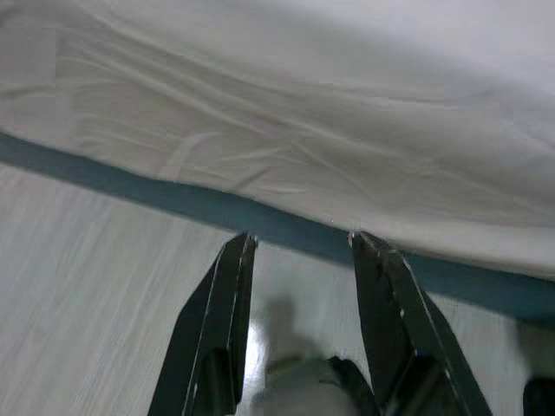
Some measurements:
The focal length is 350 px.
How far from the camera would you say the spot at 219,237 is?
58.5 cm
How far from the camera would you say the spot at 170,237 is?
58.4 cm
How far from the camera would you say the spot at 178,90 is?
25.2 cm
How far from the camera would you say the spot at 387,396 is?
7.7 cm
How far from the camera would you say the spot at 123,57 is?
24.0 cm
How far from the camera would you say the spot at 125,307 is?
54.0 cm
